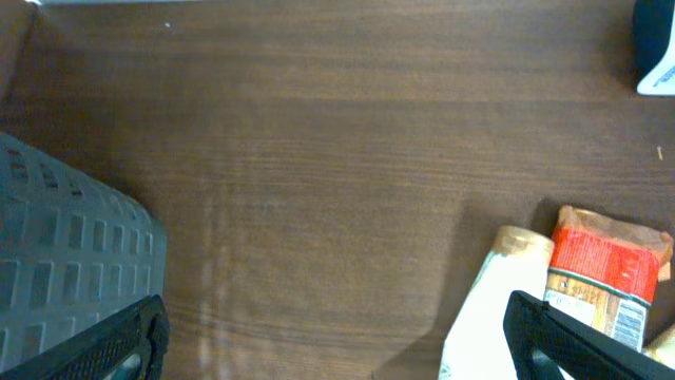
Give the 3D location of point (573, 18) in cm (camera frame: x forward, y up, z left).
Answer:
(39.9, 20.3, -27.6)

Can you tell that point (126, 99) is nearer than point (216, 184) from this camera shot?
No

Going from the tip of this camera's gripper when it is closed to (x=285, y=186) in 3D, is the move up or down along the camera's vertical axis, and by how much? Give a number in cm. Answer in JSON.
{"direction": "up", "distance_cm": 3.9}

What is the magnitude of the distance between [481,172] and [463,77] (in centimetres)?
11.6

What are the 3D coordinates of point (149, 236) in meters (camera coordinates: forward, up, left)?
(0.347, -0.047, 0.193)

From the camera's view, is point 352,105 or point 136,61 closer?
point 352,105

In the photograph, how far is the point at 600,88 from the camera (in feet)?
1.23

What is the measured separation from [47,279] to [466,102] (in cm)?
40.5

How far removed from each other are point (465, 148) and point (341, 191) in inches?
5.71

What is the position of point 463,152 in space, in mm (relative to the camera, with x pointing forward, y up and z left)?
(375, 42, -137)

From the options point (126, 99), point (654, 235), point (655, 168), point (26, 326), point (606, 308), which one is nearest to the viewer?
point (26, 326)

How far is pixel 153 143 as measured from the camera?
42.5 centimetres

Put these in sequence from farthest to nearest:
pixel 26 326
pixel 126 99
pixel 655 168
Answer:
pixel 126 99 → pixel 655 168 → pixel 26 326

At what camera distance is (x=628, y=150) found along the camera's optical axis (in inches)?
13.96

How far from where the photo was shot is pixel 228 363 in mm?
348

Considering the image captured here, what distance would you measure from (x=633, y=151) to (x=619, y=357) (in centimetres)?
39.7

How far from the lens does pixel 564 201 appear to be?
350 mm

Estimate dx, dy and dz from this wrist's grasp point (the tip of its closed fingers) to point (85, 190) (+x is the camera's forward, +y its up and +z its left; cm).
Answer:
(16.7, 3.4, 19.5)

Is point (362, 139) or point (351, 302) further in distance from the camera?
point (362, 139)

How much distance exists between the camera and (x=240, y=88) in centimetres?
43.0

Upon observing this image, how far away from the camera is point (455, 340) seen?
31.4 centimetres

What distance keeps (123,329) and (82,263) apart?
22.2 cm

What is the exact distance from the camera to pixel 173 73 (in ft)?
1.47

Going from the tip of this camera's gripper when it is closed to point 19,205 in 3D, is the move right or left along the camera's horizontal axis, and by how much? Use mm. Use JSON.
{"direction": "left", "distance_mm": 186}

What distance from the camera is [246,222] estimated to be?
1.263 feet

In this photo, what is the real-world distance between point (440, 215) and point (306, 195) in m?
0.15

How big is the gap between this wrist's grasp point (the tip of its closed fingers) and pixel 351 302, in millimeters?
268
